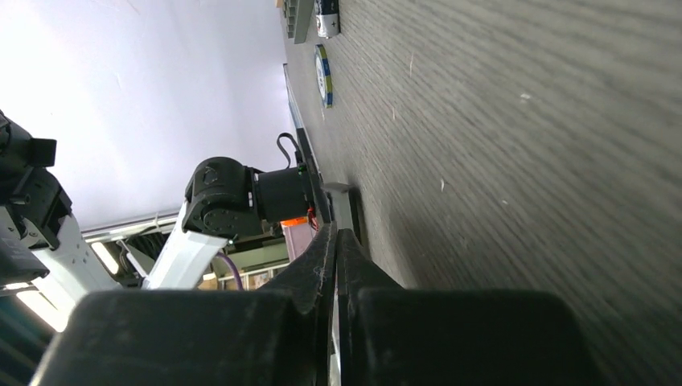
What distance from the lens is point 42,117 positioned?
1.913 ft

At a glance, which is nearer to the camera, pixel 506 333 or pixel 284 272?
pixel 506 333

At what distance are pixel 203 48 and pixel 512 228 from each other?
0.628 m

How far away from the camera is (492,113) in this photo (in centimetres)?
6.1

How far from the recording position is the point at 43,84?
21.78 inches

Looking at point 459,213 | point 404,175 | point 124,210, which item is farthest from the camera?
point 124,210

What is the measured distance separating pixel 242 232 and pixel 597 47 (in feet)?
1.247

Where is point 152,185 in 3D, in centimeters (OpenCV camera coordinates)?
(-39.5, -1.8, 71.6)

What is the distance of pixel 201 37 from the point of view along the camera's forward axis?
563 millimetres

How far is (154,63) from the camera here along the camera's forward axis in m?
0.571

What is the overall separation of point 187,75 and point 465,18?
2.070ft

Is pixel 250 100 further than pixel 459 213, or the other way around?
pixel 250 100

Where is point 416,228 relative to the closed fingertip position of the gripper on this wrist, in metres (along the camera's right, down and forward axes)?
(0.026, -0.006, -0.038)

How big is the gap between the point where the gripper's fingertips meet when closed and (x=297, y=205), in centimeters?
25.4

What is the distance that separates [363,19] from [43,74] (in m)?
0.650

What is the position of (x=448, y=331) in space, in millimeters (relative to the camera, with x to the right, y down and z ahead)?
(10, 13, 32)

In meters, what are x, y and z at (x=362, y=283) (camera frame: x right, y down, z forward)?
(0.005, 0.022, 0.084)

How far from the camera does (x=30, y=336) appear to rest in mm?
2588

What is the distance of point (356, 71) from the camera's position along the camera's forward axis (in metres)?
0.145

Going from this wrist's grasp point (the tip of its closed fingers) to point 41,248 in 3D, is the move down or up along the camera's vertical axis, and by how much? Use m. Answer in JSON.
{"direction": "down", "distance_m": 0.038}

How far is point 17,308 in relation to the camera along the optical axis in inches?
98.88

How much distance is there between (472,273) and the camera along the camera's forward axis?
0.080m

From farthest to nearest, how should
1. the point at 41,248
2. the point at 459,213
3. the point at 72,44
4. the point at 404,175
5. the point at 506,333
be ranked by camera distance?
the point at 72,44 → the point at 41,248 → the point at 404,175 → the point at 459,213 → the point at 506,333

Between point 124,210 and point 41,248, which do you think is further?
point 124,210

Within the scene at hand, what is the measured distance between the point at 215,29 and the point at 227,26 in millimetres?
20

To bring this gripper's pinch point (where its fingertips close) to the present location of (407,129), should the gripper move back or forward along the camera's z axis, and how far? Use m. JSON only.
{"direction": "back", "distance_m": 0.048}

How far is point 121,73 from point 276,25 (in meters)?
0.269
